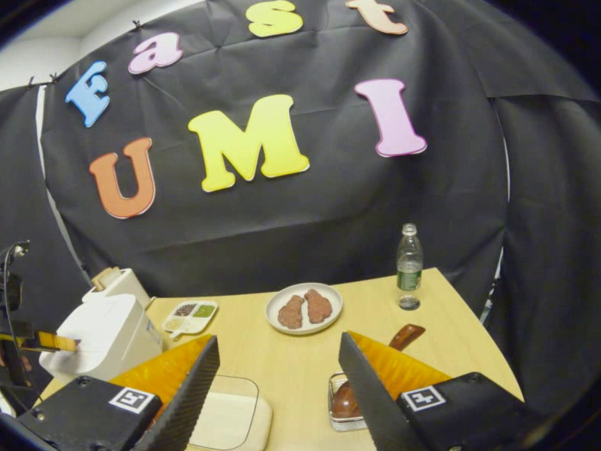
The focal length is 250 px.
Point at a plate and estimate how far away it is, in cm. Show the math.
Position in the image: (296, 290)
Edge pixels: (265, 309), (341, 309)
Apparent span = 341 - 265 = 76 px
Real span ≈ 20.7 cm
Depth = focal length × real span / apparent span = 250 × 20.7 / 76 = 68.1 cm
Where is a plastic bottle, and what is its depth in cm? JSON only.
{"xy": [408, 250], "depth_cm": 49.5}
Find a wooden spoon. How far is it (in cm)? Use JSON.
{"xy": [344, 400], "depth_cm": 27.2}
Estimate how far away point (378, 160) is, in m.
0.692
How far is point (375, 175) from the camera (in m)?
0.708
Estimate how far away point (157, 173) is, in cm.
77.8
